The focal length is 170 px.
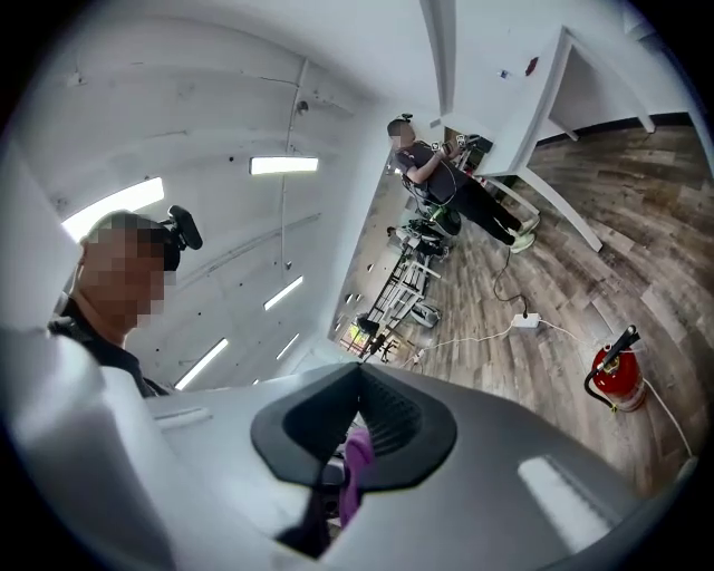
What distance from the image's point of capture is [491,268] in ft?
5.378

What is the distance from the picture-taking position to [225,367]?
3608 millimetres

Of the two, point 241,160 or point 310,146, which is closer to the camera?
point 241,160

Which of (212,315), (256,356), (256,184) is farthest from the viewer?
(256,356)

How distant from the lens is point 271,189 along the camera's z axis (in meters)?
2.438

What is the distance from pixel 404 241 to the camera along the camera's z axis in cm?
404.4

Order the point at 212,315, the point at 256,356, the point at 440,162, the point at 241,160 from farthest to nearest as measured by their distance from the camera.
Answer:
1. the point at 256,356
2. the point at 212,315
3. the point at 241,160
4. the point at 440,162

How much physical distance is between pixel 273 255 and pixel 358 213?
2200 millimetres

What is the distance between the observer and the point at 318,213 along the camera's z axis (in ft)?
13.273

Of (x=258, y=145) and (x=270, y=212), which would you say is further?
(x=270, y=212)

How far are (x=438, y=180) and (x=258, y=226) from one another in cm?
285.0

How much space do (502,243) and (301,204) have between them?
3.583 metres

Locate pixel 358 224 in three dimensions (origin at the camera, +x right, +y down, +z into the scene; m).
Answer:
(-0.060, -1.359, 3.857)

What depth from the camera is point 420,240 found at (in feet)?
12.876

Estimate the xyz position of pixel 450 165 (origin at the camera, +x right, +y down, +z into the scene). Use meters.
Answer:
(0.716, -0.941, 1.106)

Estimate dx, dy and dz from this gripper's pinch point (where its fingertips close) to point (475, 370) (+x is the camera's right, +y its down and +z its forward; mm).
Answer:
(906, 644, 978)

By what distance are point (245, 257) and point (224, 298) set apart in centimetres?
93.6

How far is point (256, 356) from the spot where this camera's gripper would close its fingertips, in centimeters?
616.3

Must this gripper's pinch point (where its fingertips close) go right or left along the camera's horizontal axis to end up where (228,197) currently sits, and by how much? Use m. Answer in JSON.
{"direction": "left", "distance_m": 1.830}

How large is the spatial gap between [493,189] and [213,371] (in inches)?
275.00

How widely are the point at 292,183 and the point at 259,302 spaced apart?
296.4 cm

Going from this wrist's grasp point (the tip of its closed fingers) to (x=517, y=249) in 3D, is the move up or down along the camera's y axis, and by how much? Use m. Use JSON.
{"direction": "up", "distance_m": 0.364}

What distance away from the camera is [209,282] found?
230.3cm

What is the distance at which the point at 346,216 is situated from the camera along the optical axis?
386.6 cm

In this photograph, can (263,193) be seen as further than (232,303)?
No

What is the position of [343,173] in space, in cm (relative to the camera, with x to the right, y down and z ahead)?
(-39.2, -235.0, 325.9)

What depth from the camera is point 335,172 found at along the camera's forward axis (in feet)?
10.803
